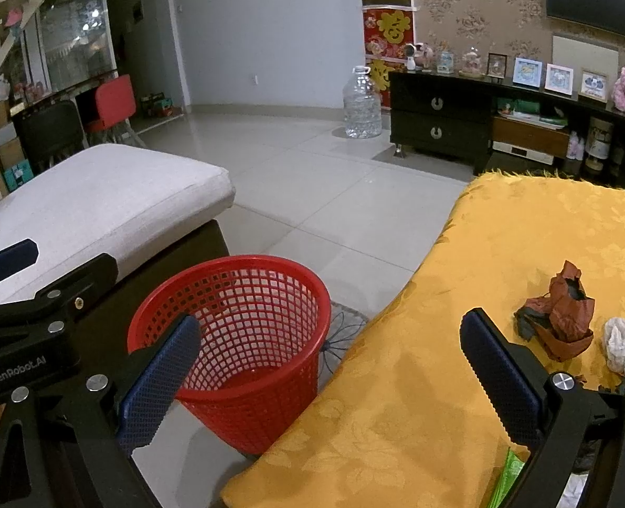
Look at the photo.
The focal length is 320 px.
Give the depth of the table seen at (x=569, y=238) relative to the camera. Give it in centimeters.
Estimated at 33.8 centimeters.
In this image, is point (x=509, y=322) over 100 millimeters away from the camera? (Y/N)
Y
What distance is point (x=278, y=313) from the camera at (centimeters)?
The camera is 40.8 centimeters from point (x=278, y=313).
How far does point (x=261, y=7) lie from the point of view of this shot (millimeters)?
About 1997 millimeters from the camera.
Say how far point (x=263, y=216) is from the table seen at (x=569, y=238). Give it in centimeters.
I get 107.9 centimeters.
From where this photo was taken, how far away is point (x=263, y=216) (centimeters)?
The camera is 126.2 centimeters from point (x=263, y=216).
